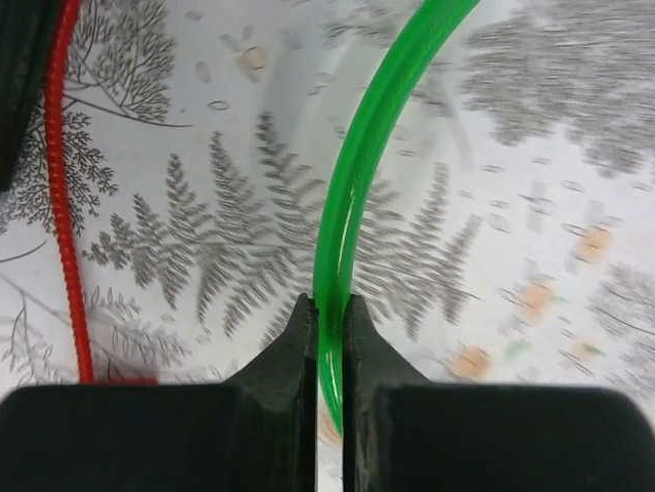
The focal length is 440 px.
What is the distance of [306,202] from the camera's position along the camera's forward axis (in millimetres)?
176

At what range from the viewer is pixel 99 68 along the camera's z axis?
15.5 centimetres

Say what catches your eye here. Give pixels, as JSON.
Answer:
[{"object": "red cable", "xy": [66, 235]}, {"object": "green cable lock", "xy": [358, 175]}]

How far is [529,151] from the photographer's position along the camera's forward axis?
0.180 m

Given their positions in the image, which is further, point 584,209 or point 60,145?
point 584,209

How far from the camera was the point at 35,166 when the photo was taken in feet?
0.529

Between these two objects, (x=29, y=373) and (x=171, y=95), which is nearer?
(x=171, y=95)

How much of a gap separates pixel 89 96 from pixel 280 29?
0.072 meters

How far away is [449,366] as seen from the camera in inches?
8.06

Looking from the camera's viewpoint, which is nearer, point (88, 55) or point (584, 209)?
point (88, 55)

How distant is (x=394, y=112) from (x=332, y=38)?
4.6 cm

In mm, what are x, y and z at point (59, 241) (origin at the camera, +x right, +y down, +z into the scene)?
(-101, -2, 167)

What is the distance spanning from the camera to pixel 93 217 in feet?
0.553

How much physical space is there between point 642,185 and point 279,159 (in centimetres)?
15.7

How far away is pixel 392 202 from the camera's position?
0.180 metres

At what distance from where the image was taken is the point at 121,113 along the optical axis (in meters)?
0.160

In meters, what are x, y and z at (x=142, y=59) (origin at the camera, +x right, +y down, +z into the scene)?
(-0.065, -0.065, 0.156)

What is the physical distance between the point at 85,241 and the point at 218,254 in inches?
1.98
